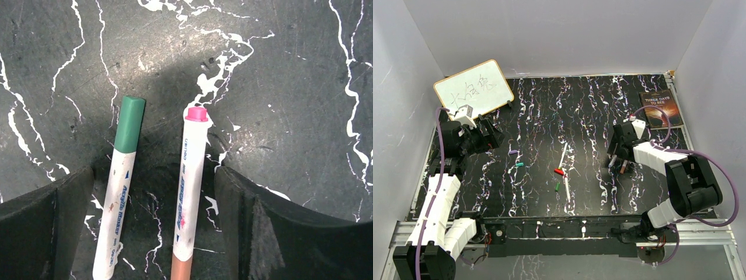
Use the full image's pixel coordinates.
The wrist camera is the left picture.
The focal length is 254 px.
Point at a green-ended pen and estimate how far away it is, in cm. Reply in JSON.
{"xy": [121, 180], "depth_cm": 14.3}
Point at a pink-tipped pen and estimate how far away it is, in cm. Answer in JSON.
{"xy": [189, 186], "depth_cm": 14.5}
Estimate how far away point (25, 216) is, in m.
0.076
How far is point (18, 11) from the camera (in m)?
0.132
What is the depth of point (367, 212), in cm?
15.8
